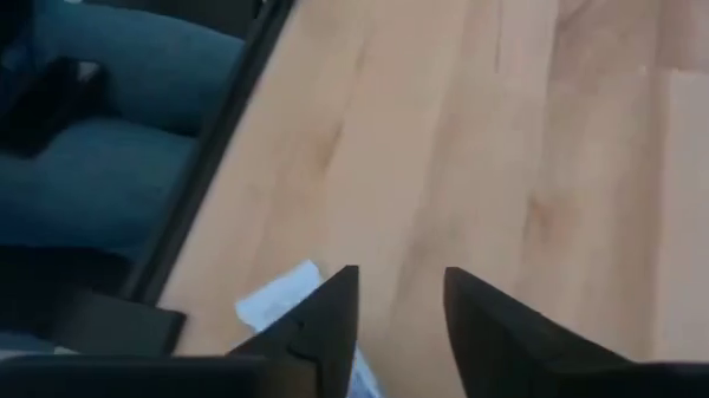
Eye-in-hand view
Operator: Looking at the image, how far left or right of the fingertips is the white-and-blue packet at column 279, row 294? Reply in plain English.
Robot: Roughly 0.050 meters to the left for the white-and-blue packet at column 279, row 294.
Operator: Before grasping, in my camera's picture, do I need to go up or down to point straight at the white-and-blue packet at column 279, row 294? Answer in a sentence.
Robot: Go down to aim at the white-and-blue packet at column 279, row 294.
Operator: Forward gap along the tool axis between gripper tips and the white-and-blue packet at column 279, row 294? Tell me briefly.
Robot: Around 0.045 meters forward.
